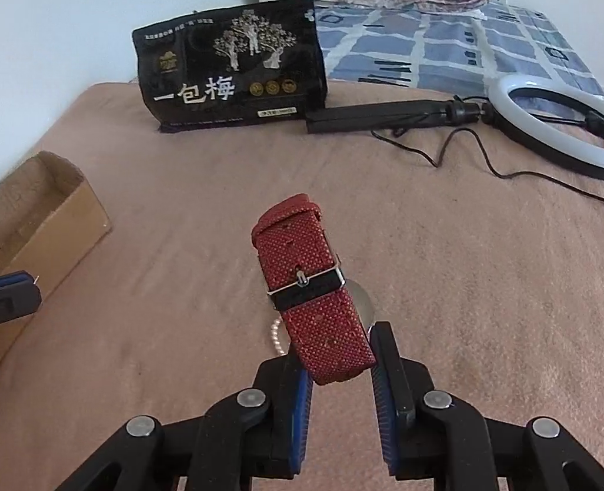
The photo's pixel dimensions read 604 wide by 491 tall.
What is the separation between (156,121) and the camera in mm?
481

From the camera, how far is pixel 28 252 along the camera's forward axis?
0.822 feet

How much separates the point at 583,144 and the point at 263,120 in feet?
1.25

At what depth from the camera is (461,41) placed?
0.65 metres

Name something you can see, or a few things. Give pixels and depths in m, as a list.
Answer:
- red watch (314, 291): 0.089 m

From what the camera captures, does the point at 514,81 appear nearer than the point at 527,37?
Yes

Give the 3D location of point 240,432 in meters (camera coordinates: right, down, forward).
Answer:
(-0.013, 0.038, 0.067)

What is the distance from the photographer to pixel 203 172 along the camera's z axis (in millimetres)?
378

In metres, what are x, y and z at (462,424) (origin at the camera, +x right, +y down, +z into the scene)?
(0.033, 0.038, 0.064)

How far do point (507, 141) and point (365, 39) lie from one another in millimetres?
449

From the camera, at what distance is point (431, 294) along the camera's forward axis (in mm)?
246

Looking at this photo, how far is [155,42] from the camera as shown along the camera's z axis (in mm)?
372

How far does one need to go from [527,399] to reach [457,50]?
676 mm

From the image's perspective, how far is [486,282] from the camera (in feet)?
0.80

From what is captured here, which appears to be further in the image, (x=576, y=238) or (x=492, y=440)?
(x=576, y=238)

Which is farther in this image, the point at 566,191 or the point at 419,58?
the point at 419,58

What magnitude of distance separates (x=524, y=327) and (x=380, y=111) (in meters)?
0.27

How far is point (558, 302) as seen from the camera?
0.22m
